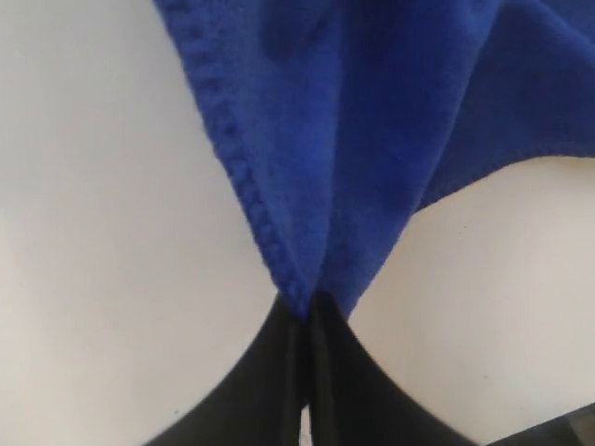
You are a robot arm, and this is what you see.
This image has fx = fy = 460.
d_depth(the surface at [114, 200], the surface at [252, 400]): 6 cm.
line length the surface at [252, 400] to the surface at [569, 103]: 16 cm.
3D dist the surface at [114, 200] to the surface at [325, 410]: 9 cm.
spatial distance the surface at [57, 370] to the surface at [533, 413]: 23 cm.
